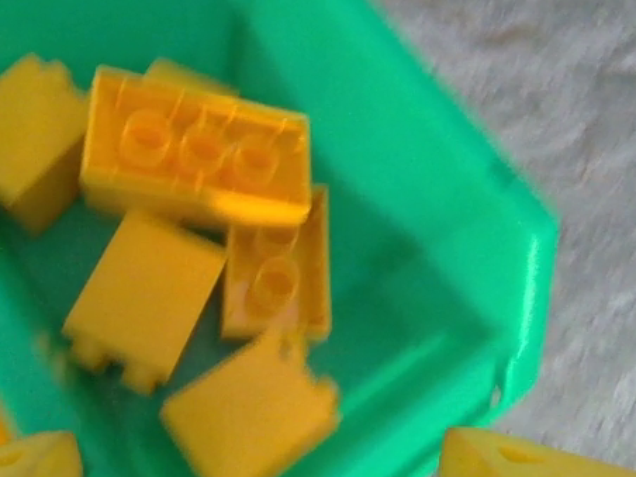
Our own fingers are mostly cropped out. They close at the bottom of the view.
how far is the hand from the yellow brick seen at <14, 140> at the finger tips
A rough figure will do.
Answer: 5in
